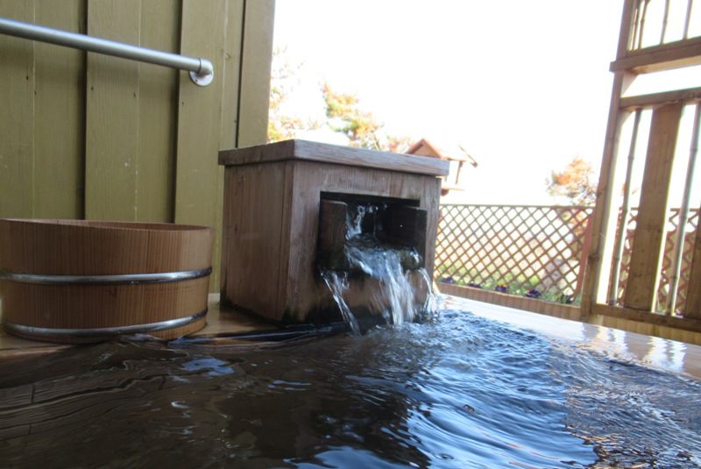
The wooden spout box — how wide is it in reality (millimeters)? -> 313 millimetres
